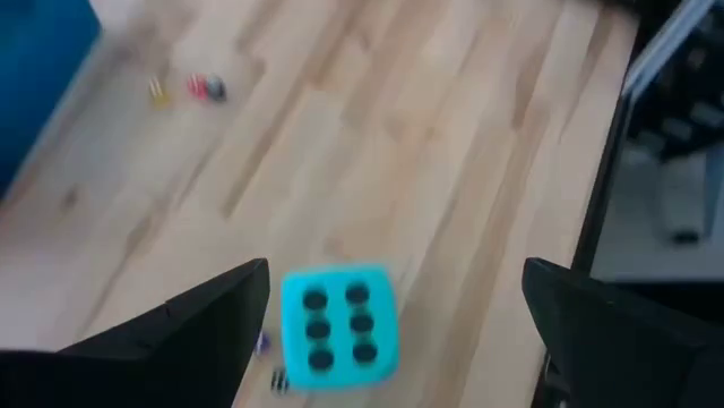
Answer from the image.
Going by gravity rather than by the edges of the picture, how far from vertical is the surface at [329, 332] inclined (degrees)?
89
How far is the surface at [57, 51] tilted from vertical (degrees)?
5
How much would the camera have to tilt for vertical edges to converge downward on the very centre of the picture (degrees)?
16
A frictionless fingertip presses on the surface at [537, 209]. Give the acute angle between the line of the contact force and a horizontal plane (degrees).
90
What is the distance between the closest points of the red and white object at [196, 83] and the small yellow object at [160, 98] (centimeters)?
2.0
